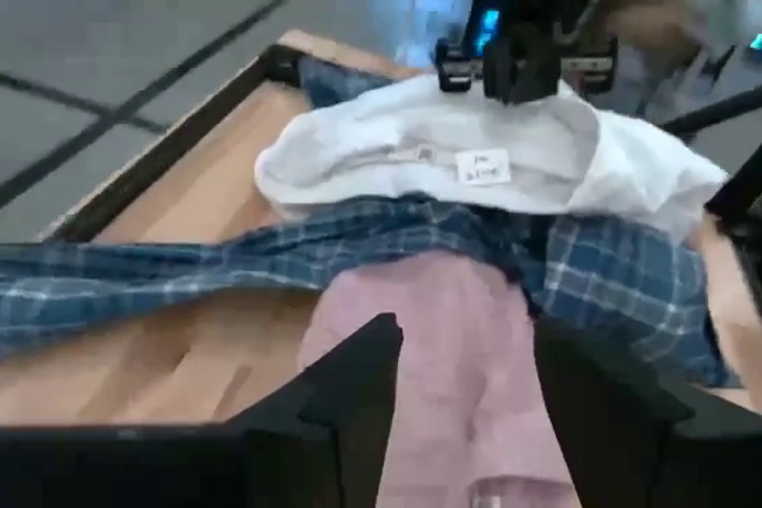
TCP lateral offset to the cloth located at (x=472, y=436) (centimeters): right: 2.0
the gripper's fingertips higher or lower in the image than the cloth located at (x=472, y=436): higher
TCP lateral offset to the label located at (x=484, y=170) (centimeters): right: 4.0
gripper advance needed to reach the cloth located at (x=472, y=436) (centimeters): 16.9
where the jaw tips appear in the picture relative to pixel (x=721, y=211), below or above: below
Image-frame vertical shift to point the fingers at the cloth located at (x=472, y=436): down
